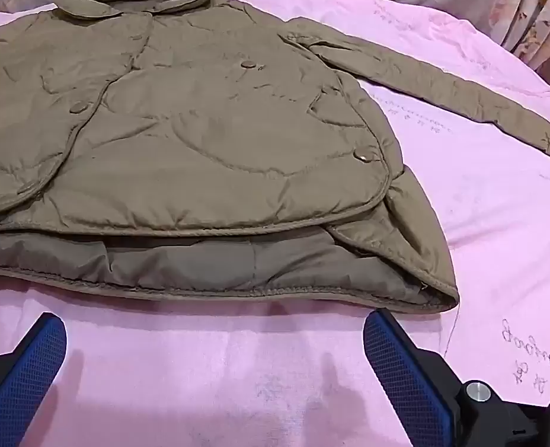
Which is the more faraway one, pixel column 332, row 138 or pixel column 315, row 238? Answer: I think pixel column 332, row 138.
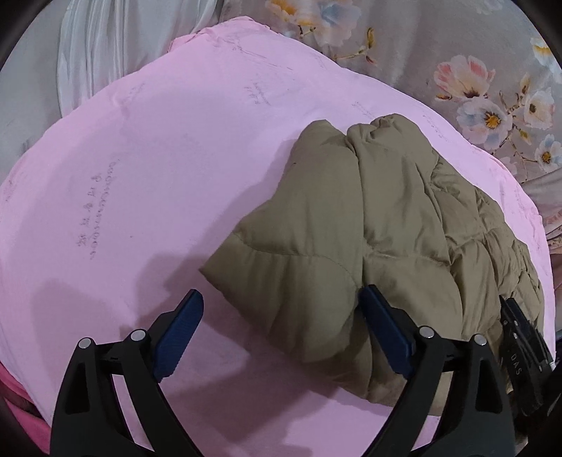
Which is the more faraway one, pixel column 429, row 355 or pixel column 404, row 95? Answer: I think pixel column 404, row 95.
